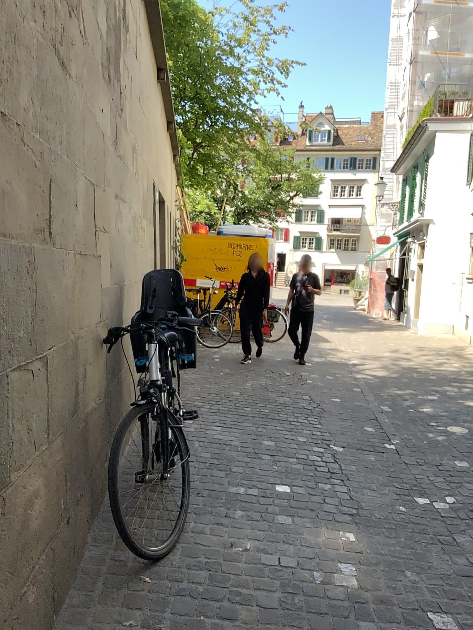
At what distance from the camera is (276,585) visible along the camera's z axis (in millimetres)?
2256

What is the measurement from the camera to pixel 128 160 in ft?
13.2

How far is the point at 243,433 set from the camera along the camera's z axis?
4430 mm

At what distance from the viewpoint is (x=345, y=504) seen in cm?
318

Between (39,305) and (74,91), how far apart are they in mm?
983

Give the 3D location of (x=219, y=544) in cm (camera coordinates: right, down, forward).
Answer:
(-9, 113, 257)

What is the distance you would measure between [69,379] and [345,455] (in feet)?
8.58

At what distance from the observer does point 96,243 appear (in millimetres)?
2711

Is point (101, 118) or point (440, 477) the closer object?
point (101, 118)

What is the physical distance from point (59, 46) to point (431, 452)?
383 centimetres

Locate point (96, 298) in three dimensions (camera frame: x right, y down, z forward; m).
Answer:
(-0.72, -0.08, 2.69)

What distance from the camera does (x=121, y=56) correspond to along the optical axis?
3.67 meters

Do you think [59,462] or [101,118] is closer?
[59,462]

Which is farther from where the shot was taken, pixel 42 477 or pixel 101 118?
pixel 101 118

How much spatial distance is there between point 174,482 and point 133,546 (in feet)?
3.19

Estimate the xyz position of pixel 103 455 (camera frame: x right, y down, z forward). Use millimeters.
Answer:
(-727, 772, 2859)

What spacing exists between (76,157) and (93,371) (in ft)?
3.36

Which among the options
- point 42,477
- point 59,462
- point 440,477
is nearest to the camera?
point 42,477

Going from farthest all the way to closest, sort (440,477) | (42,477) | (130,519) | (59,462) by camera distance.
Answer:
(440,477)
(130,519)
(59,462)
(42,477)

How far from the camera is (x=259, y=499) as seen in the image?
123 inches

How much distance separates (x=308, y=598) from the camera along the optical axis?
7.20 feet

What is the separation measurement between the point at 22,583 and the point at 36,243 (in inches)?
41.2

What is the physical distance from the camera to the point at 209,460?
3721mm
